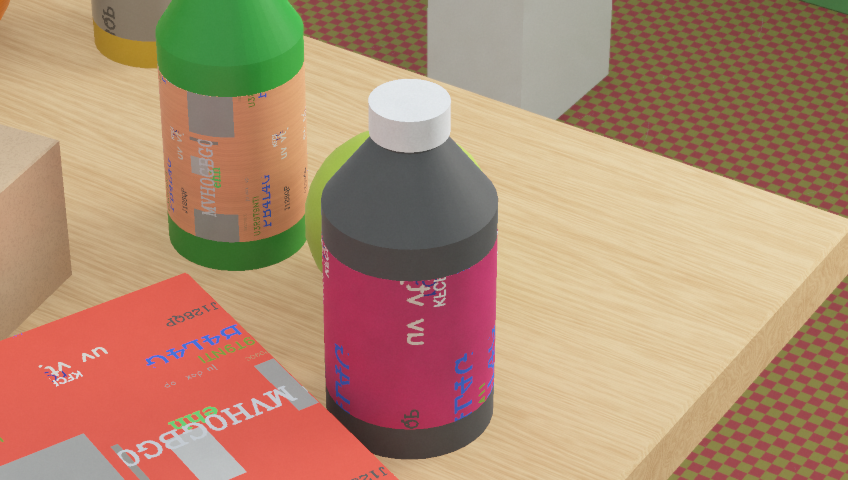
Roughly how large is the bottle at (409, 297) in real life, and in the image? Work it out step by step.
Actual span ≈ 15.0 cm
Edges: (409, 79), (409, 459)
Apparent span = 459 - 79 = 380 px
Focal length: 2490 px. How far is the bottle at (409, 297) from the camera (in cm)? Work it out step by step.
Distance = focal length * actual span / apparent span = 2490 * 15.0 / 380 = 98.3 cm
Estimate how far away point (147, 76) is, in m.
1.194
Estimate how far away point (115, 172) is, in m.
1.125
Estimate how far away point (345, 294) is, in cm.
92.6
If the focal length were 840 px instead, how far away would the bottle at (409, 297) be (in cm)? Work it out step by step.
Distance = focal length * actual span / apparent span = 840 * 15.0 / 380 = 33.2 cm
